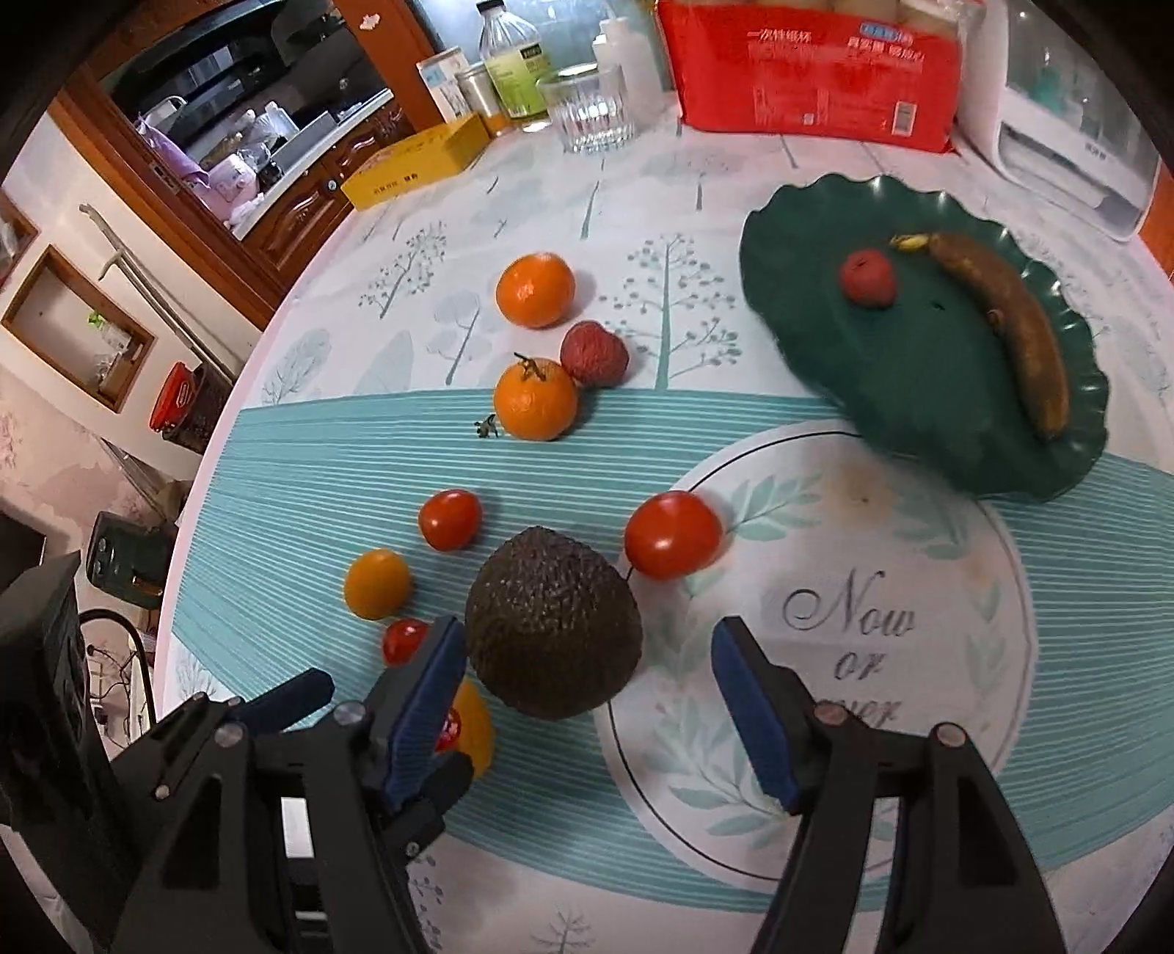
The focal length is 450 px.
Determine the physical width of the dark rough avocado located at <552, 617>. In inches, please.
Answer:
Approximately 2.4in
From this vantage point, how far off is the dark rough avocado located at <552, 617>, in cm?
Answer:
Approximately 13.0cm
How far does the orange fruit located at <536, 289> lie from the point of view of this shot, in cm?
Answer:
Approximately 22.2cm
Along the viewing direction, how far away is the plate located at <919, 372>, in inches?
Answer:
Approximately 6.7in
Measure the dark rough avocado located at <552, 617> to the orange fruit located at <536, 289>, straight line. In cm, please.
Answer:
Approximately 17.7cm
